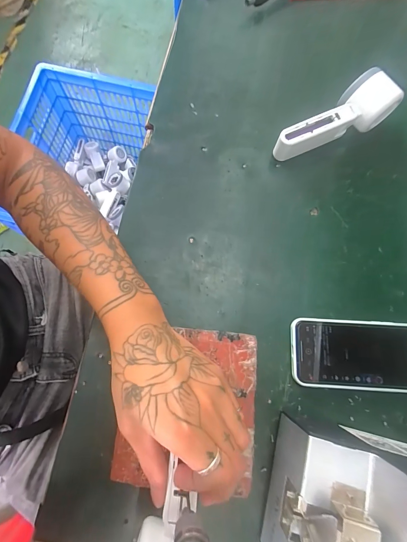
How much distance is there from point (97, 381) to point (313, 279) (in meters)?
0.28

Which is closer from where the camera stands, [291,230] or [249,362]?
[249,362]

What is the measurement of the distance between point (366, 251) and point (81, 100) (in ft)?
3.04

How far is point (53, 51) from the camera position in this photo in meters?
1.29

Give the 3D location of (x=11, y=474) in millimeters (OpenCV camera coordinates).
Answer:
(-277, 292, 402)

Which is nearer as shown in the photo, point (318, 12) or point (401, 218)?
point (401, 218)

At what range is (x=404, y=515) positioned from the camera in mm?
227

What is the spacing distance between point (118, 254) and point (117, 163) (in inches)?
33.54

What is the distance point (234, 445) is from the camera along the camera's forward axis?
22.0 centimetres

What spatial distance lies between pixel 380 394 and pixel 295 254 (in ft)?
0.59

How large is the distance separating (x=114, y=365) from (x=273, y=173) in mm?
311

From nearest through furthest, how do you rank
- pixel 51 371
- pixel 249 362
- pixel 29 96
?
pixel 249 362 < pixel 51 371 < pixel 29 96

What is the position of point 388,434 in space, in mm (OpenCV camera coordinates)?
(200, 177, 326)

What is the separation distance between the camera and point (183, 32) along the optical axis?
0.42 metres

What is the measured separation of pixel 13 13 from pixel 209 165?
171.5cm

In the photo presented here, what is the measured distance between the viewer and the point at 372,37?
17.73 inches

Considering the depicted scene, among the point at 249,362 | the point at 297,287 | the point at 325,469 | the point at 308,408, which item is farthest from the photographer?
the point at 297,287

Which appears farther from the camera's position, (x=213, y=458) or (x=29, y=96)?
(x=29, y=96)

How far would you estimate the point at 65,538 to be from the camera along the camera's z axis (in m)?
0.28

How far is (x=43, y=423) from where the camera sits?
40.5 cm

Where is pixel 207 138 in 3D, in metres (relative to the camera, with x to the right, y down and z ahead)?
(0.005, -0.182, 0.387)

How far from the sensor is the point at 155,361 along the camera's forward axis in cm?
22.9

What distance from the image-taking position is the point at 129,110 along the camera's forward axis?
2.859ft
